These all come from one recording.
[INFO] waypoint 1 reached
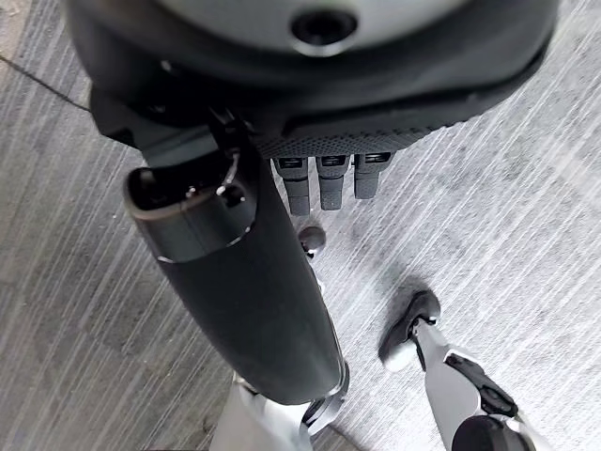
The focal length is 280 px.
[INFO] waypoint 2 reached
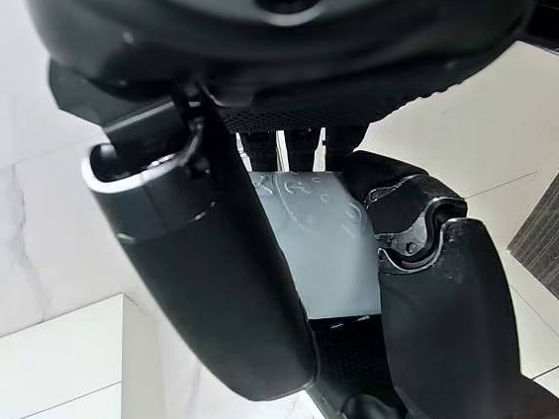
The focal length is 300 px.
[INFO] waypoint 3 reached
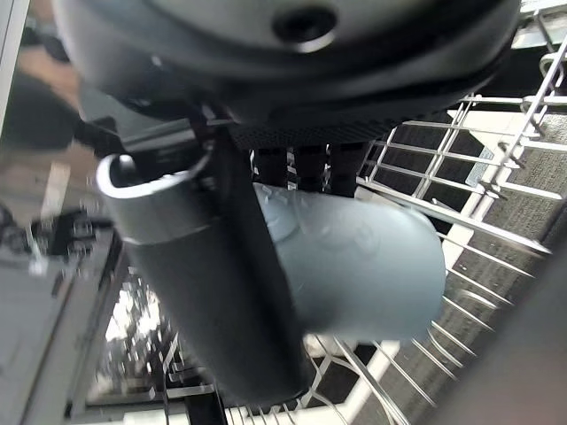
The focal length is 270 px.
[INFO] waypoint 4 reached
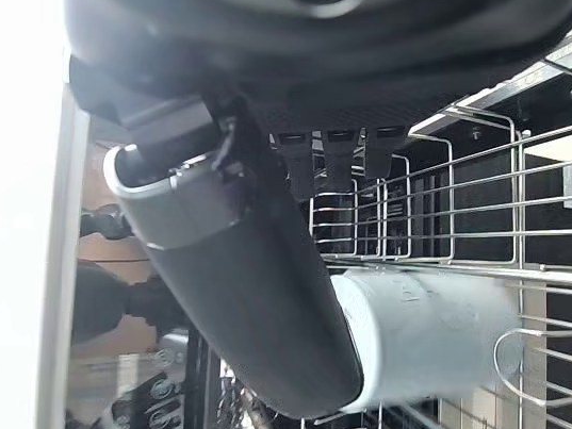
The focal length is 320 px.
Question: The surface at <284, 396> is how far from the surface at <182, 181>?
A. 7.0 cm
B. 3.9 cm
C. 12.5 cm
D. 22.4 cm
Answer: A.

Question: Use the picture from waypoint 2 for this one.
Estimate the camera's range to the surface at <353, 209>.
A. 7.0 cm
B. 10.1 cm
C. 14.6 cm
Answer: B.

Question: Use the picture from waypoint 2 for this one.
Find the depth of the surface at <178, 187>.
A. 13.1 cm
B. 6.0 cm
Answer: B.

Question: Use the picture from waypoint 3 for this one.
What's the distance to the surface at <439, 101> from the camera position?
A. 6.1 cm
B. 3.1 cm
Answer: A.

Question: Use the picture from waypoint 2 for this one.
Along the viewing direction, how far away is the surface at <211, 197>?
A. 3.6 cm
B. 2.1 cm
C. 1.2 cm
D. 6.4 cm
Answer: D.

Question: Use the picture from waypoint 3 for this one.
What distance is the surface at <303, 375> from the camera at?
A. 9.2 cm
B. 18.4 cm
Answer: A.

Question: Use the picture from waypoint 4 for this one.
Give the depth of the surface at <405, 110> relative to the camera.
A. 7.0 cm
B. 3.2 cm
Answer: A.

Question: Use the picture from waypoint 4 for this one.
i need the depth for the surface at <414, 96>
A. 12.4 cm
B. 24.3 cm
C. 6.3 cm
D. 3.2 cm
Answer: C.

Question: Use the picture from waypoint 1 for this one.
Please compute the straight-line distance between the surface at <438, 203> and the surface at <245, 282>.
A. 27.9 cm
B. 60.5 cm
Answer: B.

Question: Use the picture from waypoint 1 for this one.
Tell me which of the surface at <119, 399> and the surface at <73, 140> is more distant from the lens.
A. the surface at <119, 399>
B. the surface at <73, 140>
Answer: A.

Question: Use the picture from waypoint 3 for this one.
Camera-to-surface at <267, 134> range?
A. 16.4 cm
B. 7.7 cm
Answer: B.

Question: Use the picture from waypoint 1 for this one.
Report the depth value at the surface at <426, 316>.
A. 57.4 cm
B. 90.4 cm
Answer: A.

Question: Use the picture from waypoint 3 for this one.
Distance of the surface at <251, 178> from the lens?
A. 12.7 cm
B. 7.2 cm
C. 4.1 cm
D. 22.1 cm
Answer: B.

